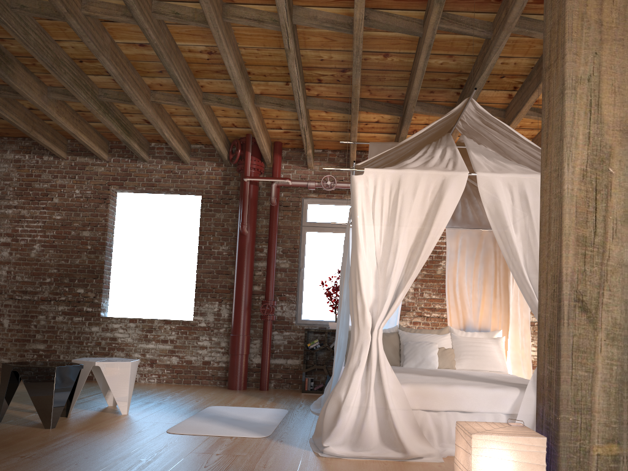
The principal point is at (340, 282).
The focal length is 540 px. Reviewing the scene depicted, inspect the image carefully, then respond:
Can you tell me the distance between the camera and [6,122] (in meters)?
7.20

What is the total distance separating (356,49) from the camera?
4618 mm

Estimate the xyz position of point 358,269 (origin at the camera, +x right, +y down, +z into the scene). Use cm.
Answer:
(13, -9, 396)

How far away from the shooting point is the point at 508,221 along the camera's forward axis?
157 inches

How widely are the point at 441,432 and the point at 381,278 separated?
122cm

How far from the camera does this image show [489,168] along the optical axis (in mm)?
4124

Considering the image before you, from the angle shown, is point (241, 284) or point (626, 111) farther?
point (241, 284)

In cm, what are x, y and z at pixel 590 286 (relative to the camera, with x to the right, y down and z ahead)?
(105, 2, 227)

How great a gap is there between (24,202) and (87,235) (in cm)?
102

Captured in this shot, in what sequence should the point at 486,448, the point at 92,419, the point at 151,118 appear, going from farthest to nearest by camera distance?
the point at 151,118
the point at 92,419
the point at 486,448

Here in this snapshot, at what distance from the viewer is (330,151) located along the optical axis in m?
7.66

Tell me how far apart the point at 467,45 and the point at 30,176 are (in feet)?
20.4

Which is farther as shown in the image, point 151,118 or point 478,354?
point 151,118

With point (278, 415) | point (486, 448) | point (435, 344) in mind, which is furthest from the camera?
point (435, 344)

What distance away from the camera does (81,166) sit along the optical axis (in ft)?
25.2

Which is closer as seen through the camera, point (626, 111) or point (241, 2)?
point (626, 111)

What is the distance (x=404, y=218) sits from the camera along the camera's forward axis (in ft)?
13.1

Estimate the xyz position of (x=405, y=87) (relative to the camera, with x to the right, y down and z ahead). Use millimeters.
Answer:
(682, -2079, 5771)

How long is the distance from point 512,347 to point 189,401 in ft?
11.6

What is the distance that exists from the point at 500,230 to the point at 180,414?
3371 mm

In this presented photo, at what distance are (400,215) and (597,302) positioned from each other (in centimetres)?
193

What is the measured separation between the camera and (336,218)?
25.2 feet

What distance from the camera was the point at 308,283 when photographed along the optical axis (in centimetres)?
761
